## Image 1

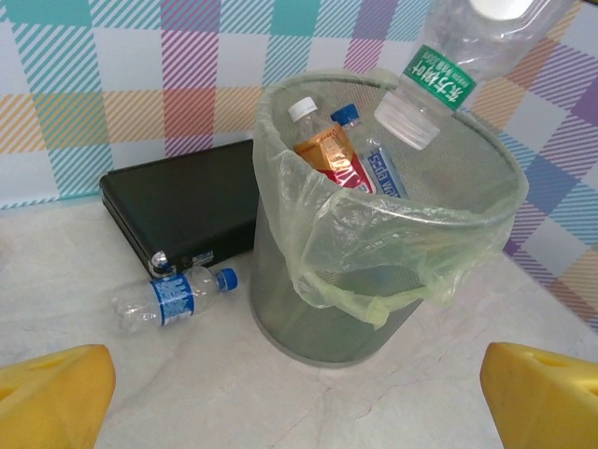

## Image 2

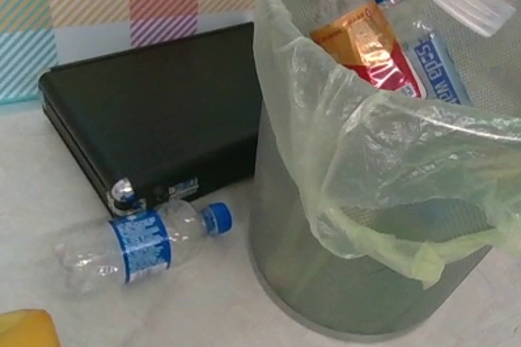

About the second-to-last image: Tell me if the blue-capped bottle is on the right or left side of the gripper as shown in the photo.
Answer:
left
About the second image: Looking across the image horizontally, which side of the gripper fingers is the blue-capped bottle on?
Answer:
left
